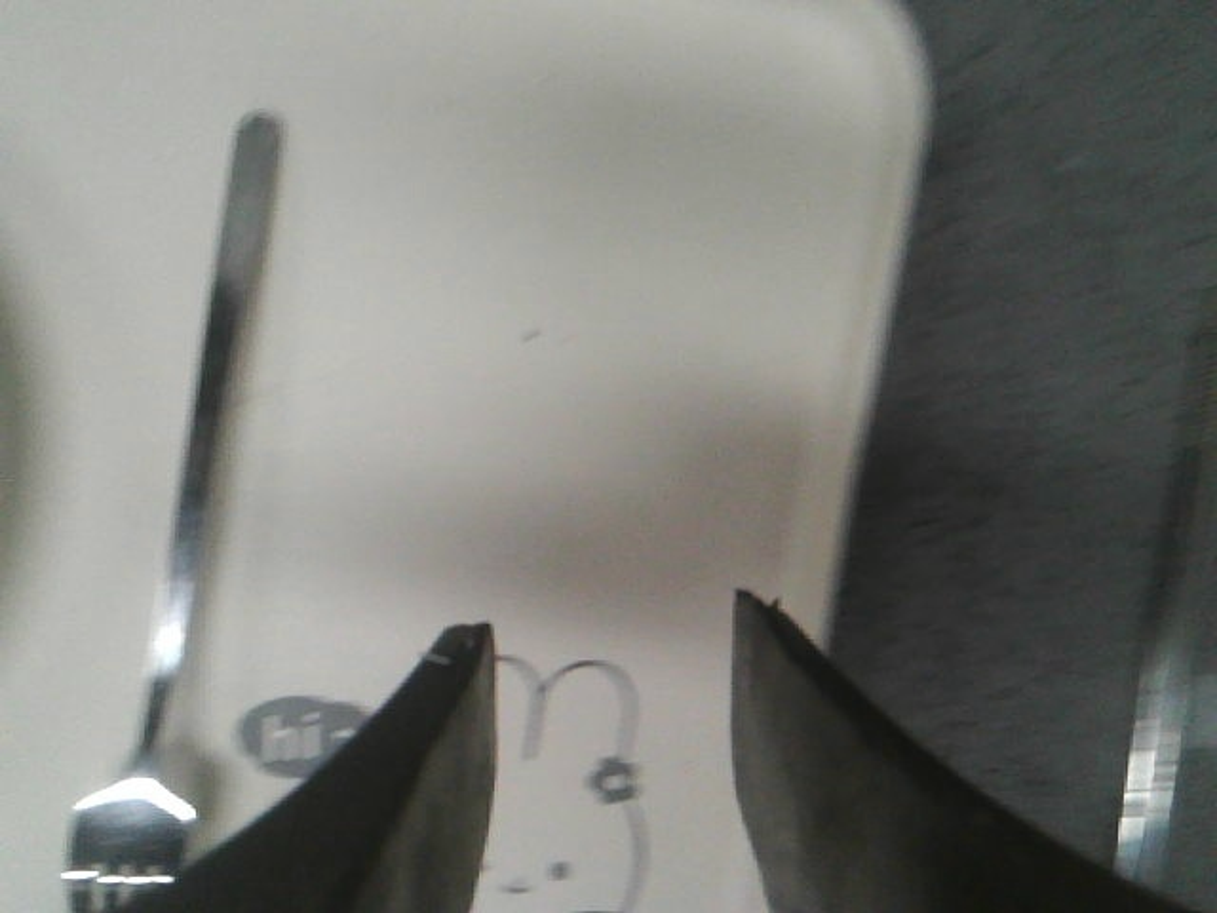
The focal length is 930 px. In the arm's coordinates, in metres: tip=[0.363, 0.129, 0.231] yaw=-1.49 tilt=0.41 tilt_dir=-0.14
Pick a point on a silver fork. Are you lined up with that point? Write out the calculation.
Silver fork: pixel (128, 826)
Going straight down, the gripper lands at: (580, 590)
Gap right in the image ~ -0.095 m
Gap up in the image ~ -0.042 m
Image right, in the arm's axes = (cos(yaw), sin(yaw)) = (cos(-1.49), sin(-1.49)) = (0.081, -0.997)
Image up, in the arm's axes = (-sin(yaw), cos(yaw)) = (0.997, 0.081)
Move = gap right * image right + gap up * image up = -0.095 * (0.081, -0.997) + (-0.042) * (0.997, 0.081) = (-0.050, 0.091) m
Goal = tip + move = (0.363, 0.129) + (-0.050, 0.091) = (0.313, 0.220) m
Distance to move = sqrt((-0.050)**2 + 0.091**2) = 0.104 m
Lined up (within 0.02 m)? 0.104 >= 0.02, so no
